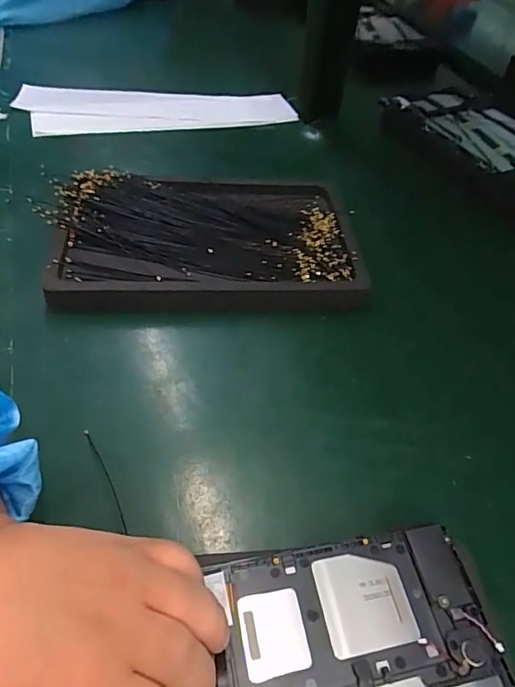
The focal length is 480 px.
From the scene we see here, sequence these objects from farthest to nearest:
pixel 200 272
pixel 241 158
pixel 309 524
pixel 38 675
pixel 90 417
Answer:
pixel 241 158 > pixel 200 272 > pixel 90 417 > pixel 309 524 > pixel 38 675

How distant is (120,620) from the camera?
0.169 metres

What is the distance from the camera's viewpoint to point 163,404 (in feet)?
1.040

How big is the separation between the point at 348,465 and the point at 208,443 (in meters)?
0.089

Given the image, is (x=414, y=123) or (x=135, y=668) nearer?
(x=135, y=668)

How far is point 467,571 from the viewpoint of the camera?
23.7 cm

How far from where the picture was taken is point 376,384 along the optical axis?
1.106 feet

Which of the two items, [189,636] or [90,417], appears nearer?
[189,636]

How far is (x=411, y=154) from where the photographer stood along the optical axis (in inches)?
21.05

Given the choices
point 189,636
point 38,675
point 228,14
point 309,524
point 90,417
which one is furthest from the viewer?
point 228,14

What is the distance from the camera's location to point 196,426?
0.309m

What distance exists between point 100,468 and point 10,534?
0.098 m

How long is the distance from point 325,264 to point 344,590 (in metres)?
0.248

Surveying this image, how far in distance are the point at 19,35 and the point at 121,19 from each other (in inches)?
7.17

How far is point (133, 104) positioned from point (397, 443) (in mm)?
512

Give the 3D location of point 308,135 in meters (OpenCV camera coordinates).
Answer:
(0.060, -0.246, 0.563)

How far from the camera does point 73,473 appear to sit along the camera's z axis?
0.281 m

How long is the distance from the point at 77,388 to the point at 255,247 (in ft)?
0.597

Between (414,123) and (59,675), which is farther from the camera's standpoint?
(414,123)

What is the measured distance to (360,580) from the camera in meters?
0.231

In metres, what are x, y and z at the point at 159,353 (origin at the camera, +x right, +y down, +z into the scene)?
(-0.071, 0.007, 0.344)

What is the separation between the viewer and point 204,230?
0.413 metres

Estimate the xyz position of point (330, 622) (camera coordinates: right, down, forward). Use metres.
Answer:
(0.033, 0.127, 0.218)
